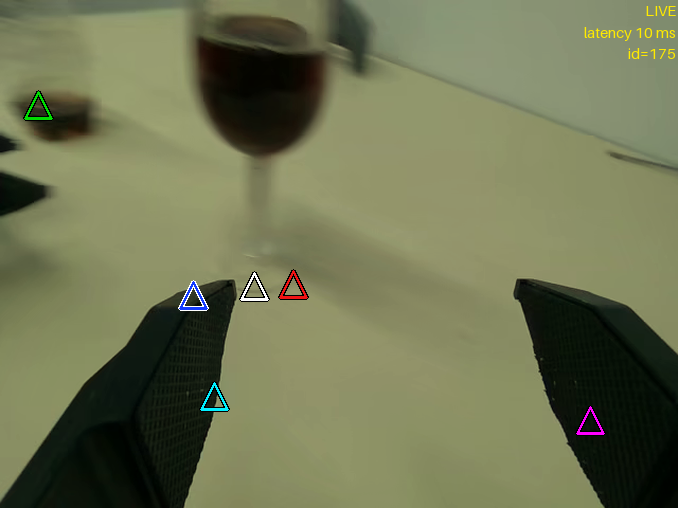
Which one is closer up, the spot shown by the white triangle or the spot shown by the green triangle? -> the spot shown by the white triangle
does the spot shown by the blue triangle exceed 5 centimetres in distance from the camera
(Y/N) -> Y
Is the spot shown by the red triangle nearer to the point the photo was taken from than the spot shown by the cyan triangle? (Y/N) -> N
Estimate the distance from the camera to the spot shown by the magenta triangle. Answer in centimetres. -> 7.5 centimetres
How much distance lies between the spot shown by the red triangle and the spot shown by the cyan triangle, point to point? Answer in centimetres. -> 23.0 centimetres
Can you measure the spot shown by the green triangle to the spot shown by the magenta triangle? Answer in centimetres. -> 47.5 centimetres
